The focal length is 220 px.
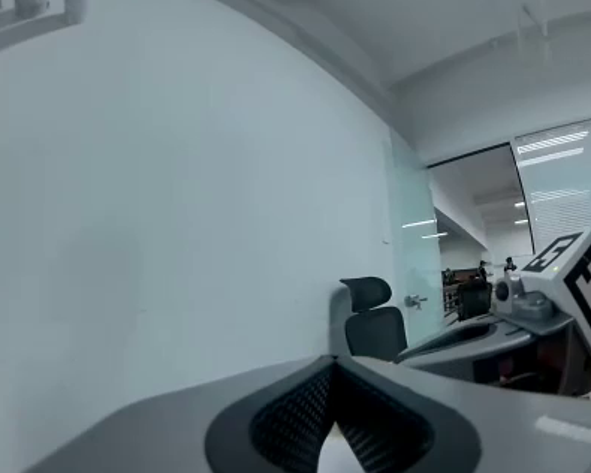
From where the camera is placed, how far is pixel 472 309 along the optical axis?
254.0cm

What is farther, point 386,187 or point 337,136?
point 386,187

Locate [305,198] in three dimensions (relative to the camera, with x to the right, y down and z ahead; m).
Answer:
(0.046, -0.179, 1.055)

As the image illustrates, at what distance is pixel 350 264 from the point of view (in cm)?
117.4

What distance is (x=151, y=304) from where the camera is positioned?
0.62 metres

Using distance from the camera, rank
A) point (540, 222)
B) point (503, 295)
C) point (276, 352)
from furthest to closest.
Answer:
point (540, 222) > point (276, 352) > point (503, 295)

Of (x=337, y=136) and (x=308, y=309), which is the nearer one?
(x=308, y=309)

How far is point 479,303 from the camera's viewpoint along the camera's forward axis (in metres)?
2.46

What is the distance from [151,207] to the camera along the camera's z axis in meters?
0.67

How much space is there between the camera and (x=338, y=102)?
1359mm

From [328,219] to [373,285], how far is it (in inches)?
15.80

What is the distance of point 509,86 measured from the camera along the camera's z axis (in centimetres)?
135.0

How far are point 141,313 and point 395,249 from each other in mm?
1458

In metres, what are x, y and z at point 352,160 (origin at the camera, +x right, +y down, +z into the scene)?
(0.341, -0.476, 1.340)

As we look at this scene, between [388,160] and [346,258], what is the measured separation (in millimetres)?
985

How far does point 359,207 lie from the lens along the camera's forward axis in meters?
1.30

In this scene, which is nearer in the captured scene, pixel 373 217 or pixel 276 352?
pixel 276 352

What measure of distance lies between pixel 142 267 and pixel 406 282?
1511 mm

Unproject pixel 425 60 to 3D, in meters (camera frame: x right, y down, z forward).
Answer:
(1.330, -1.997, 1.882)

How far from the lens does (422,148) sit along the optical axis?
2079 millimetres

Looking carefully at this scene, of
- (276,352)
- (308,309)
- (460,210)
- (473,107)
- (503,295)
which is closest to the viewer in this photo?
(503,295)

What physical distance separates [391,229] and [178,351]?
1408 millimetres

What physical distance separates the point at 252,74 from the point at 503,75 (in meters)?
2.39
